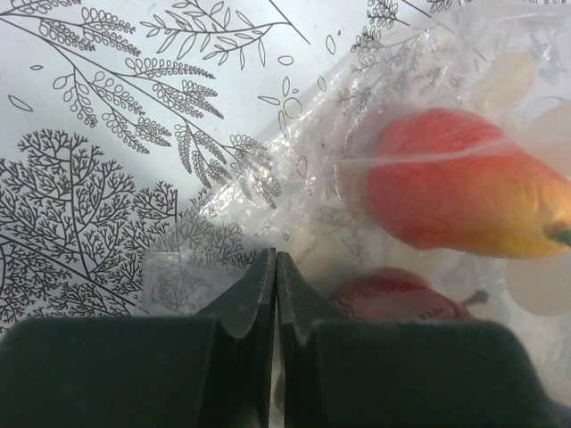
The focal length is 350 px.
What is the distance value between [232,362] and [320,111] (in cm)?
12.0

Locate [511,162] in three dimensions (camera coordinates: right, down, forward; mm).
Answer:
(75, -18, 111)

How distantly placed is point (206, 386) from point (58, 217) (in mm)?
109

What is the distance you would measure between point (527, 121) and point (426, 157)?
118 mm

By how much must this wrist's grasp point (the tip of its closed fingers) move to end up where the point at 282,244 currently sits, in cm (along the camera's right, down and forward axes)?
(0.3, -0.6, 0.4)

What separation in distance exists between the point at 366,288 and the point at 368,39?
10.5cm

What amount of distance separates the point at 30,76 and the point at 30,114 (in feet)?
0.036

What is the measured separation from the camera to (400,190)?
0.130 metres

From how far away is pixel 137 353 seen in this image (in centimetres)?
3.1

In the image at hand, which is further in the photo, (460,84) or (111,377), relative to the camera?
(460,84)

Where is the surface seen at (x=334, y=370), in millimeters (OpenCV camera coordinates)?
(5, 14, 31)

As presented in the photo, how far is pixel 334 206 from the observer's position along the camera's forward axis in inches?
6.26

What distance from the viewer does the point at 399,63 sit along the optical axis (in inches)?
6.04

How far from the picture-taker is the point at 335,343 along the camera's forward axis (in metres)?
0.032

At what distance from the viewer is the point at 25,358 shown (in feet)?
0.102

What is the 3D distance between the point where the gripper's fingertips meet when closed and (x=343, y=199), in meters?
0.042

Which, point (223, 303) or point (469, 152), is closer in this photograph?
point (223, 303)

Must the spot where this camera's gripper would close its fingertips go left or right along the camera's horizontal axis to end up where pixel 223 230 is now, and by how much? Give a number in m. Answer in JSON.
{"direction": "left", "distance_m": 0.021}

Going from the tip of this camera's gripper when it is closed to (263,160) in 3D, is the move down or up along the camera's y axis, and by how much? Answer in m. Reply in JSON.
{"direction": "up", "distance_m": 0.041}

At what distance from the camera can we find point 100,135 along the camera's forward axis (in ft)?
0.375

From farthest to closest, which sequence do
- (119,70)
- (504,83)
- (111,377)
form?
(504,83) > (119,70) > (111,377)

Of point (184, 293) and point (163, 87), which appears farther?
point (184, 293)

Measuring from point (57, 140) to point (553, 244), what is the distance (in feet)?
0.520

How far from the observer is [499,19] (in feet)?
0.557

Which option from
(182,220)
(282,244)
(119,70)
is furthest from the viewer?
(282,244)

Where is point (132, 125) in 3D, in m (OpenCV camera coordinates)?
(-0.049, -0.031, 0.117)

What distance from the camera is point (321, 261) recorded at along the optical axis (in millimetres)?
164
